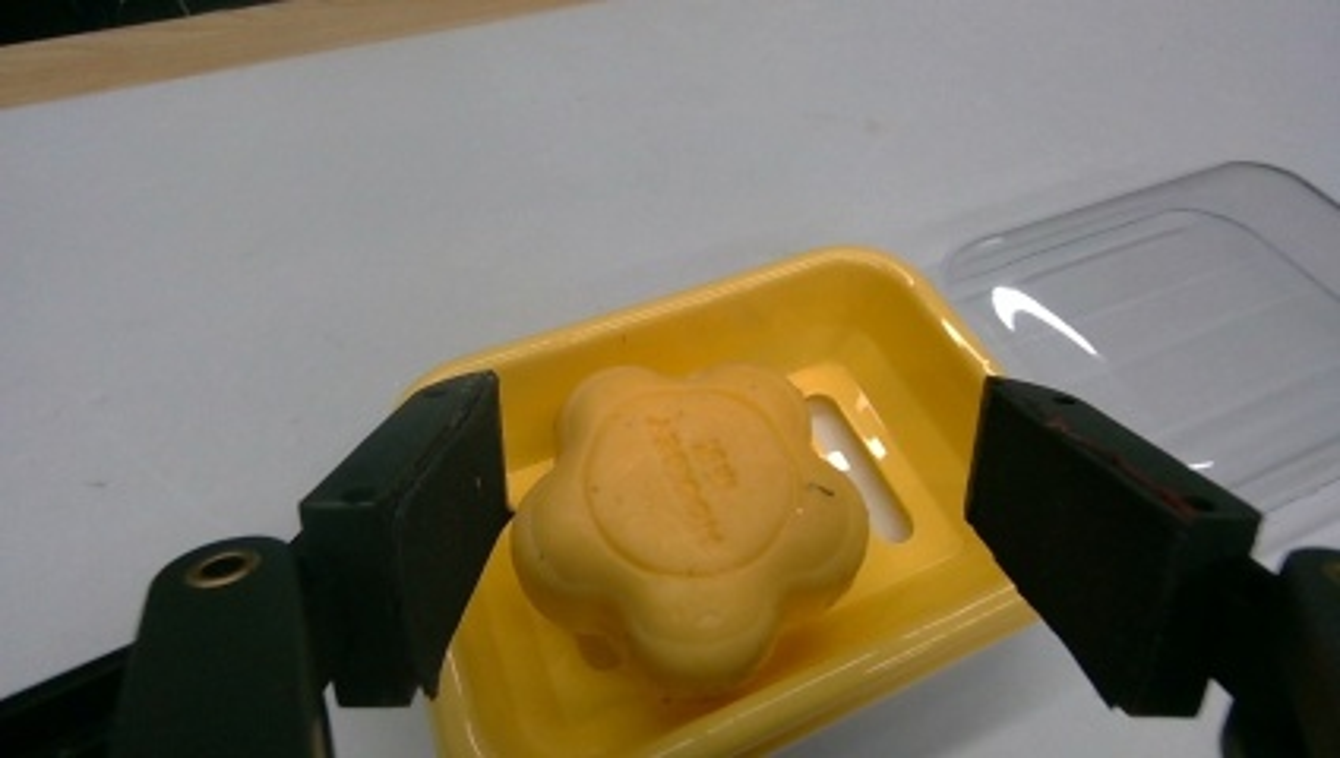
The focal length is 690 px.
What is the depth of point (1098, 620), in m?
0.073
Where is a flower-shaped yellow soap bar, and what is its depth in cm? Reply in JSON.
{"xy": [690, 529], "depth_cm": 11.6}
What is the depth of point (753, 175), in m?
0.238
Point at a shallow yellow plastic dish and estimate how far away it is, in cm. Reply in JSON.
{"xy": [835, 317], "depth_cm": 17.6}
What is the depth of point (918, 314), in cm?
16.1
